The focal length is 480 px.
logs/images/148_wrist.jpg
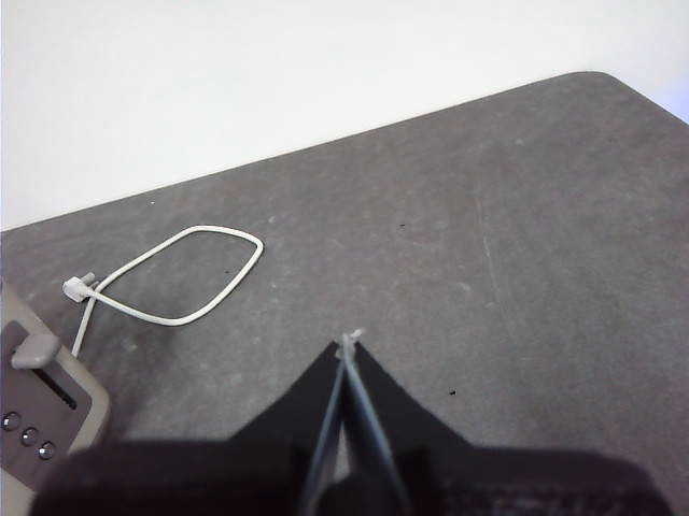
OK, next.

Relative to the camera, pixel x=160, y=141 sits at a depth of 0.788 m.
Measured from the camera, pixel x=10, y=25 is 0.654 m away.
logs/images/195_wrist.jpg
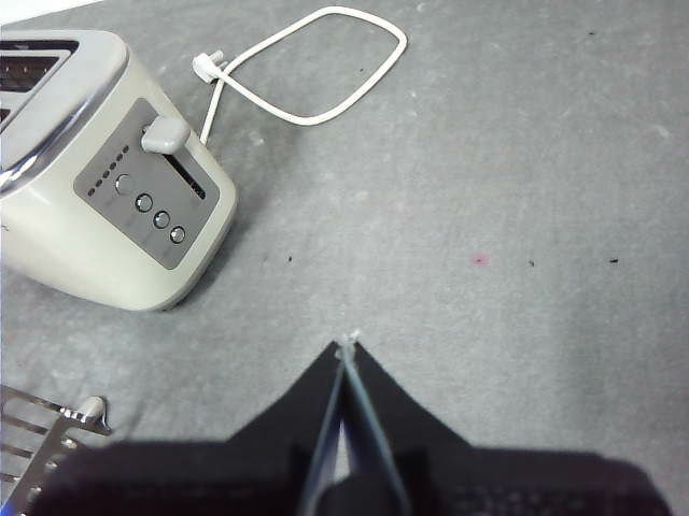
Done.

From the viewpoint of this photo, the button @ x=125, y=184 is 0.333 m away.
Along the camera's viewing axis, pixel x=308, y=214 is 0.439 m out.
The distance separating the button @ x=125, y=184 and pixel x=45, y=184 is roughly 0.050 m.
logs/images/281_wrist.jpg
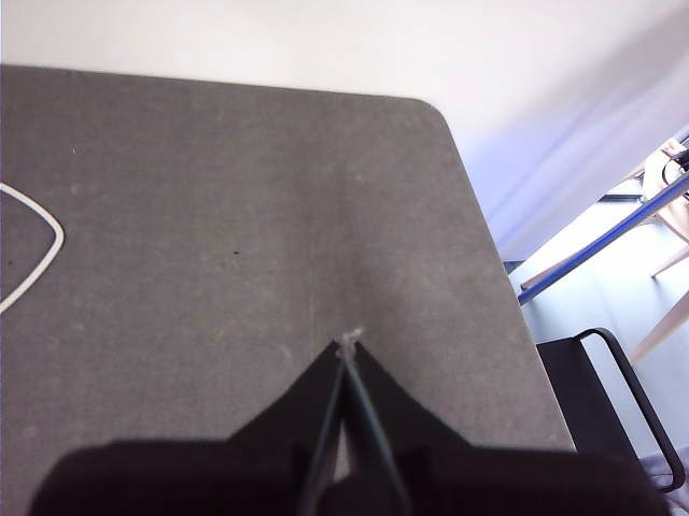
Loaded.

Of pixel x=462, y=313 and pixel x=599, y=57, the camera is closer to pixel x=462, y=313.
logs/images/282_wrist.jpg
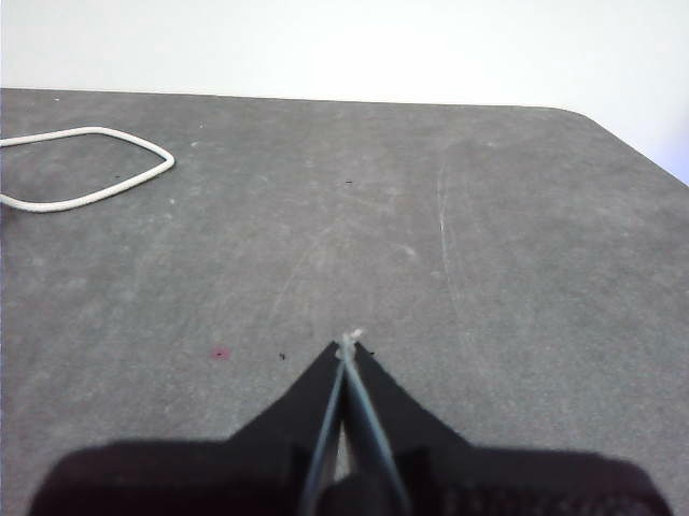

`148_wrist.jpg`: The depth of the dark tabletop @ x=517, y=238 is 0.523 m.
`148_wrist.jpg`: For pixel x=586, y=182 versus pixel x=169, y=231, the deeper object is pixel x=169, y=231.
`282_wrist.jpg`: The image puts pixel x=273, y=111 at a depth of 0.670 m.
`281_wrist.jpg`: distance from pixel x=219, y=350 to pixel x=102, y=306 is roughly 0.125 m
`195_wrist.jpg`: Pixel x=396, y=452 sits 0.076 m from the camera.
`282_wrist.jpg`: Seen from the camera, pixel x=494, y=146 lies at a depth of 0.607 m.
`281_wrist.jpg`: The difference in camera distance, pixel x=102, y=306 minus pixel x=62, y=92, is -0.115 m.
